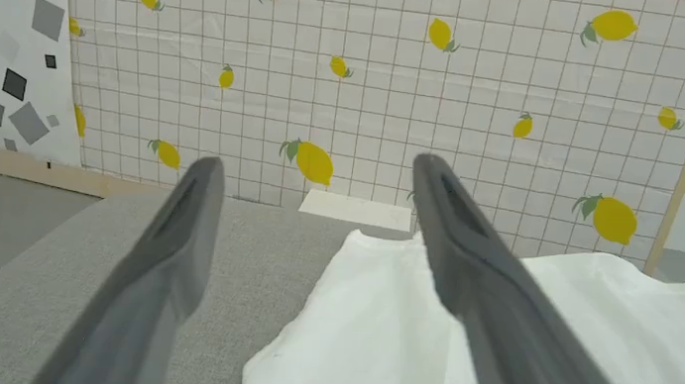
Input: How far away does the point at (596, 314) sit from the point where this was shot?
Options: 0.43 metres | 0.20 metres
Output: 0.43 metres
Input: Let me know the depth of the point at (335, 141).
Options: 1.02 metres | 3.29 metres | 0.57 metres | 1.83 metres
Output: 1.02 metres
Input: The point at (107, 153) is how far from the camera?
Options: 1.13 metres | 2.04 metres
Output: 1.13 metres
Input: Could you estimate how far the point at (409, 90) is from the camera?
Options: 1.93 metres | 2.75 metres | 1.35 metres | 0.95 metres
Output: 0.95 metres
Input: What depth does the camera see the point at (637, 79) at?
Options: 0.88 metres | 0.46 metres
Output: 0.88 metres
